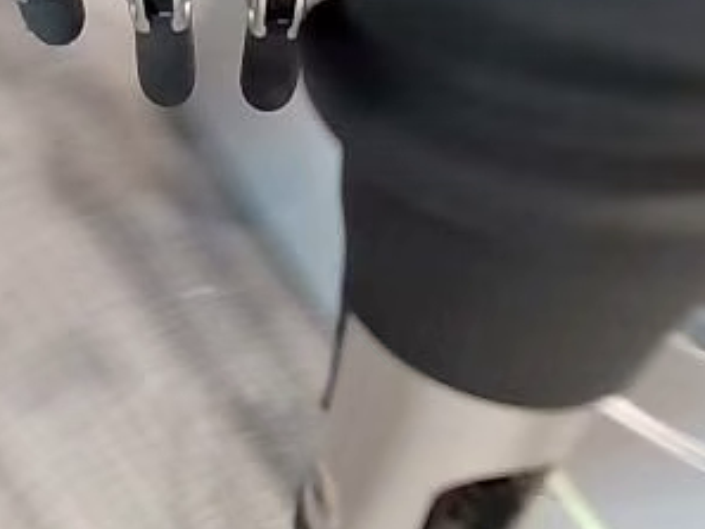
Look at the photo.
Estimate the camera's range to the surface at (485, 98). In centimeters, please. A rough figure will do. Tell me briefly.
In camera coordinates, the surface at (485, 98) has a depth of 6 centimeters.

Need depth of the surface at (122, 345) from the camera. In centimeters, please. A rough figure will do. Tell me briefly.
From the viewpoint of this photo, the surface at (122, 345) is 54 centimeters away.

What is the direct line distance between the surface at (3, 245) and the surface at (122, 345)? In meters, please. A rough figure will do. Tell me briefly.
The Euclidean distance from the surface at (3, 245) to the surface at (122, 345) measures 0.11 meters.

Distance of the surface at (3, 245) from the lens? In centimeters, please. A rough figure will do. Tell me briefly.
The distance from the camera to the surface at (3, 245) is 51 centimeters.

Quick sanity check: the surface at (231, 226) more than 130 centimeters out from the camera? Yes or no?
No

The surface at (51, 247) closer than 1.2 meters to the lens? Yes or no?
Yes

